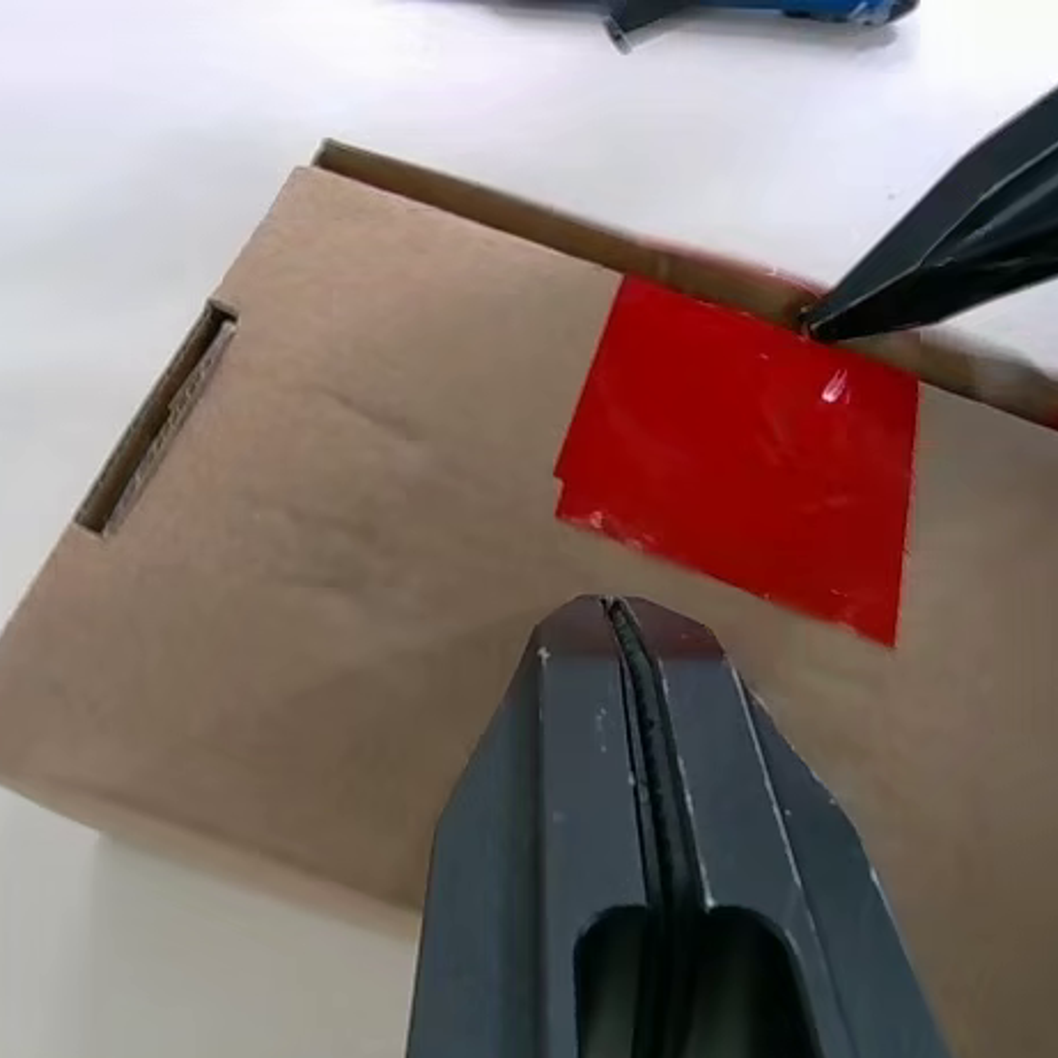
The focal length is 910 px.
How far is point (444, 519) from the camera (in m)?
0.105
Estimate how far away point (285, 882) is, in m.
0.089
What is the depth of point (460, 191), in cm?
13.1
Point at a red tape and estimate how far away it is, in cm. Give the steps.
Position in the image: (751, 448)
Opposite edges: (581, 396), (907, 513)
Apparent size = sqrt((907 - 581)**2 + (513 - 396)**2) = 346 px
Real size ~ 4.4 cm
Depth = focal length * real size / apparent size = 910 * 4.4 / 346 = 11.6 cm
